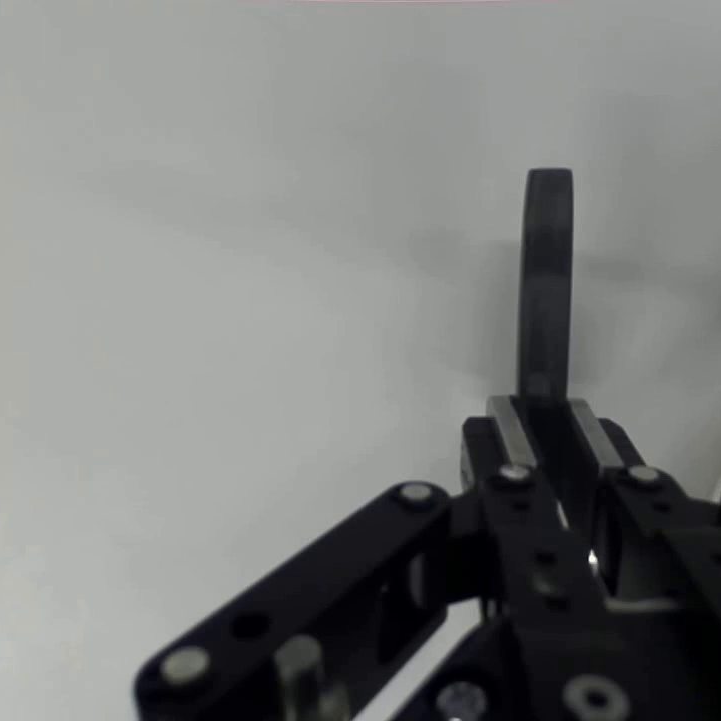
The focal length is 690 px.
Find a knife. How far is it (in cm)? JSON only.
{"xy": [546, 285], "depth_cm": 16.0}
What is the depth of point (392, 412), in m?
0.19
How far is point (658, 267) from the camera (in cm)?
17.5
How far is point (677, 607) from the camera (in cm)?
9.4
